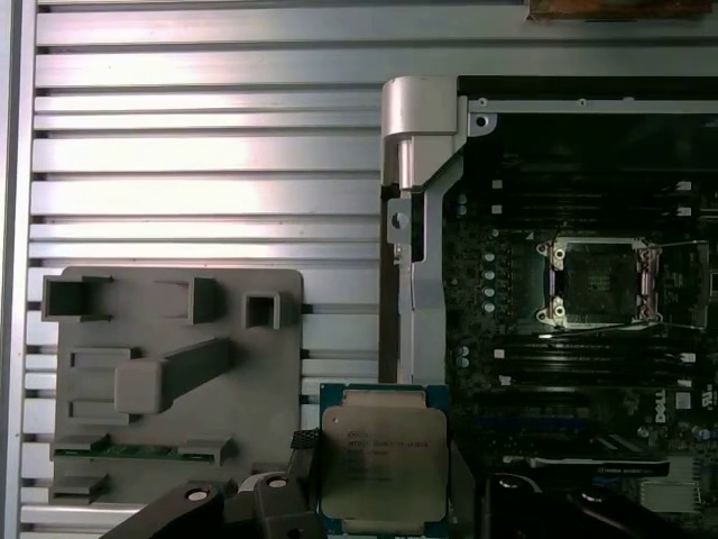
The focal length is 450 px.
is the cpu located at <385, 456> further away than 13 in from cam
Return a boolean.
False
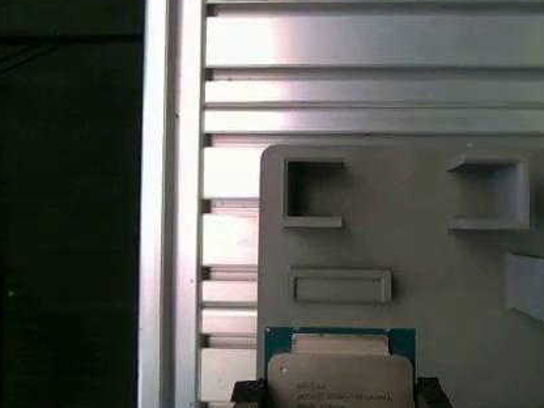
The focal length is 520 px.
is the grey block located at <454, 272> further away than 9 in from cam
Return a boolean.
True
